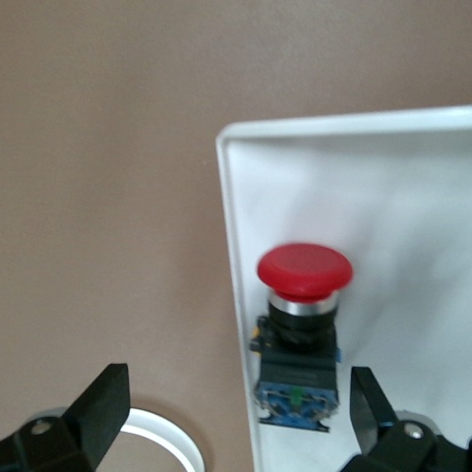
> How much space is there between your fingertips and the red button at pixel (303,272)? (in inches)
Approximately 2.1 inches.
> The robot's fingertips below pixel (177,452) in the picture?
No.
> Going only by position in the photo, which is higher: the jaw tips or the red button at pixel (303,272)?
The red button at pixel (303,272).
